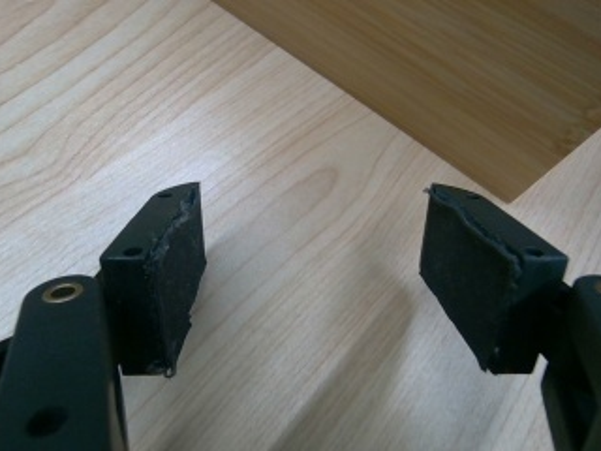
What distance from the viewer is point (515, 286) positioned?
0.220 ft

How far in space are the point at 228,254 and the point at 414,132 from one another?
0.239 feet

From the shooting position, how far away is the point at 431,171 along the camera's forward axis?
13.1 cm

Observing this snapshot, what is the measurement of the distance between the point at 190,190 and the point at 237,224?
2.6 cm

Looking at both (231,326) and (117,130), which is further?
(117,130)

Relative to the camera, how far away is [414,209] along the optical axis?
0.405 ft

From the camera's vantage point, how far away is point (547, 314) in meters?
0.069

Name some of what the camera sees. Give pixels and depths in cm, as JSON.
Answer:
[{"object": "box", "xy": [472, 85], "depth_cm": 11.1}]

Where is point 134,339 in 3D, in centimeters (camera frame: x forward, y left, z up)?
(6.6, 2.8, -1.9)

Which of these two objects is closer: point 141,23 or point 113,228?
point 113,228

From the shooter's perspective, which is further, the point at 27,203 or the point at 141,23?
the point at 141,23

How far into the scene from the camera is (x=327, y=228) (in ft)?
0.379

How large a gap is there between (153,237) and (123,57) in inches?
3.67

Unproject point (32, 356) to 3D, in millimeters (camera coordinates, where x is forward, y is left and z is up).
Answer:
(49, 33, -16)

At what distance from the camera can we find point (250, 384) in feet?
0.307

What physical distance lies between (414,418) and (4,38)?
0.544ft

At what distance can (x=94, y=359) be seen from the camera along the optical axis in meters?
0.049

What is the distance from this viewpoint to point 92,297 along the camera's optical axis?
2.36 inches
